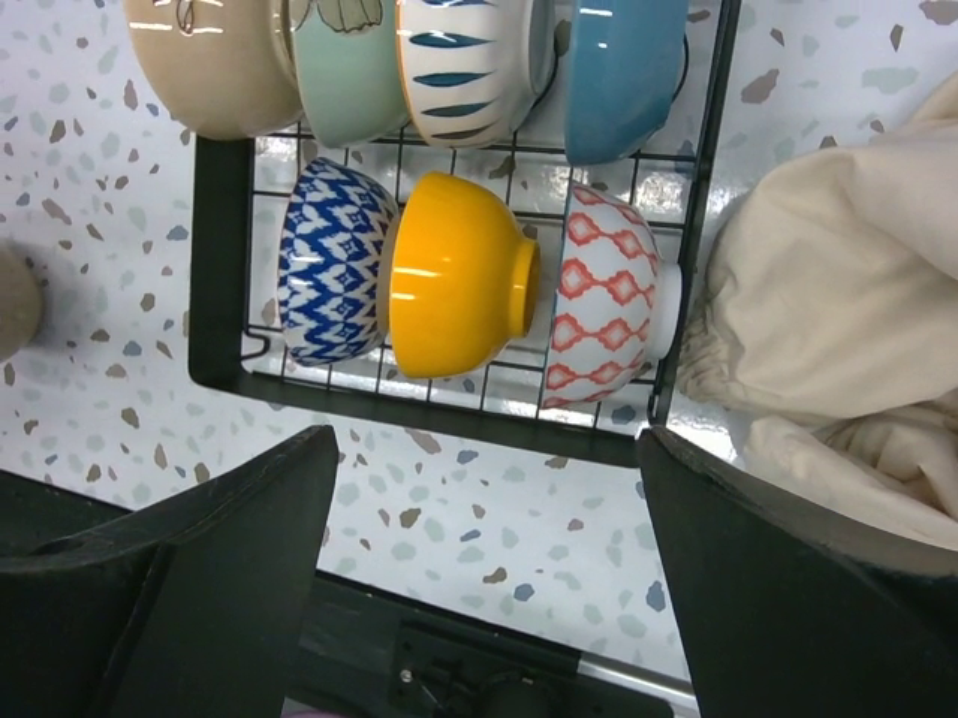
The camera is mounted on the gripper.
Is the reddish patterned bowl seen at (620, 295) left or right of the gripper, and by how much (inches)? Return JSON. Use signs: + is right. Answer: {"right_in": 2.2}
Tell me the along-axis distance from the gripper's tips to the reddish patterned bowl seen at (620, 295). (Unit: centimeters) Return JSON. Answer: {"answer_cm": 10.3}
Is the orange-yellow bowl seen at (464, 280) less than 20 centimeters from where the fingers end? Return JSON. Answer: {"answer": true}
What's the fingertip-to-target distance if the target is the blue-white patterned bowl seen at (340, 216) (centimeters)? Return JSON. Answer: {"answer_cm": 17.9}
